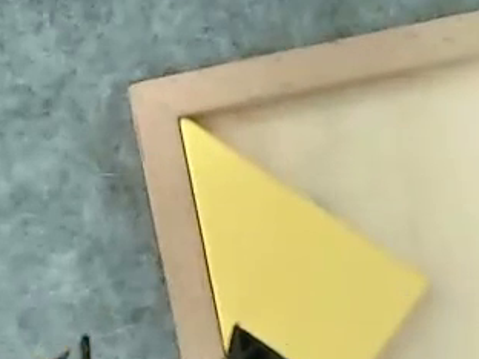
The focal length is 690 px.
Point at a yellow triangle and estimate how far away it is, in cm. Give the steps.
Pixel: (307, 286)
Opposite edges: (221, 327), (306, 199)
Span in the image = sqrt((306 - 221)**2 + (327 - 199)**2) = 154 px
Actual span ~ 3.6 cm
Depth = focal length * actual span / span in the image = 690 * 3.6 / 154 = 16.1 cm
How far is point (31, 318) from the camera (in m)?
0.170
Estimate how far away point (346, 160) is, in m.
0.167
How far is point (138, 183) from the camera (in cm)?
16.9
